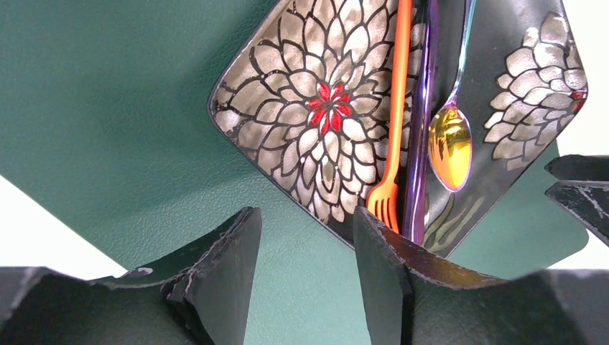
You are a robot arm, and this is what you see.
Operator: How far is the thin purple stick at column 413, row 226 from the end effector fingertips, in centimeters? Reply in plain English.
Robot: The gap from the gripper tips to the thin purple stick at column 413, row 226 is around 8.6 centimeters.
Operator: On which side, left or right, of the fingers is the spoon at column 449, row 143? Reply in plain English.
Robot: In the photo, the spoon at column 449, row 143 is found to the right of the gripper.
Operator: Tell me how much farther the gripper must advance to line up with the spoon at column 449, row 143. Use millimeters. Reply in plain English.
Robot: For the fingertips to be even with the spoon at column 449, row 143, the arm must advance 58 millimeters.
